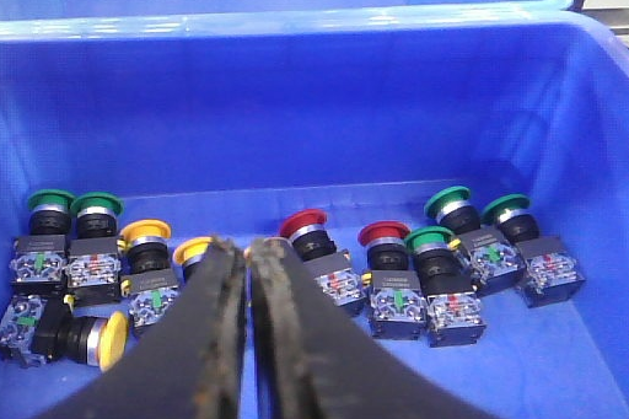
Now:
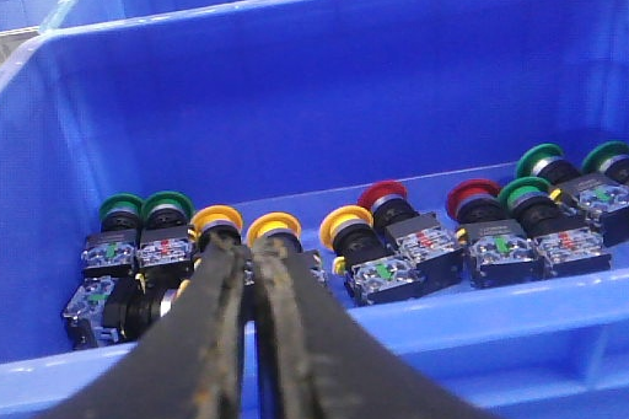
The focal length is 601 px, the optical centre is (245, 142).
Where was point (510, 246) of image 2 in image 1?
[406, 301]
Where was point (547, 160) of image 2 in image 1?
[455, 203]
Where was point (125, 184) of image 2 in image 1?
[55, 174]
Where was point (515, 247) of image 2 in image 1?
[409, 303]
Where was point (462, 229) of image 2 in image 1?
[369, 273]
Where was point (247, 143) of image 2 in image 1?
[183, 149]
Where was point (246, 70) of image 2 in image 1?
[190, 90]
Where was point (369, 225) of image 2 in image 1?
hidden
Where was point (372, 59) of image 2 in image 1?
[318, 92]
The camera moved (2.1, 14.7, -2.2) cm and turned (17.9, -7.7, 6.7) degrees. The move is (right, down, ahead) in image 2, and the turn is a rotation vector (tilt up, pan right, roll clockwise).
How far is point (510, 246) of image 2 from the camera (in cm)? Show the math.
Same point in image 1: (406, 301)
Lens distortion: small
Corrected for the turn = (406, 301) rotated by (-17.9, 7.7, -6.7) degrees = (562, 513)
Disparity in y = 513 - 246 = 267 px
Pixels from centre = 513 - 142 = 371 px
Depth = (focal length * move down - pixels from centre * move ahead) / disparity = (601 * 14.7 - 371 * (-2.2)) / 267 = (8834.7 - (-816.2)) / 267 = 9650.9 / 267 = 36.1 cm
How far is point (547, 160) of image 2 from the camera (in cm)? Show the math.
Same point in image 1: (455, 203)
Lens distortion: small
Corrected for the turn = (455, 203) rotated by (-17.9, 7.7, -6.7) degrees = (592, 381)
Disparity in y = 381 - 160 = 221 px
Pixels from centre = 381 - 142 = 239 px
Depth = (focal length * move down - pixels from centre * move ahead) / disparity = (601 * 14.7 - 239 * (-2.2)) / 221 = (8834.7 - (-525.8)) / 221 = 9360.5 / 221 = 42.4 cm
